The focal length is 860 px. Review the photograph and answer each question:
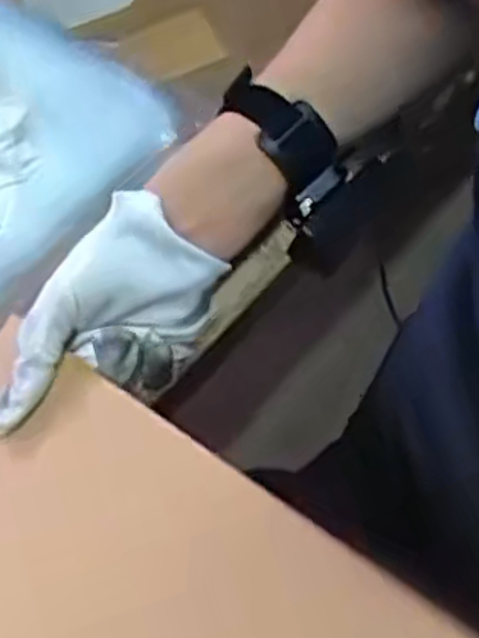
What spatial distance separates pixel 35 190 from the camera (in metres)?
0.710

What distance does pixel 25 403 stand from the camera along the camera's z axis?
0.437 meters

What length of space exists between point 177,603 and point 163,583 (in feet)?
0.057

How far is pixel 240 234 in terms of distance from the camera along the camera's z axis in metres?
0.451

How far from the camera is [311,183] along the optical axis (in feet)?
1.514

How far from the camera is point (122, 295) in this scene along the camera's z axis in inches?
17.05

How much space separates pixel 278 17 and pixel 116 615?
55.4cm

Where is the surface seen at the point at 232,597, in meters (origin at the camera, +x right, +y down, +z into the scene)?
(-0.003, 0.191, 0.600)

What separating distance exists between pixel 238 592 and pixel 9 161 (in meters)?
0.383

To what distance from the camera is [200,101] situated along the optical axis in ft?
2.521

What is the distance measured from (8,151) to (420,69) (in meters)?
0.373

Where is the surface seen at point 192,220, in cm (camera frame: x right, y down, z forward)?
(-2.2, -5.0, 43.5)

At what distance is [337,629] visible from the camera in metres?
0.610

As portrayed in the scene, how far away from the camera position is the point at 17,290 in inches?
26.98

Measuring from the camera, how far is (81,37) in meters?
0.815

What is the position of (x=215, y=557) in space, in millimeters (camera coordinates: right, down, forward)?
(-15, 163, 597)
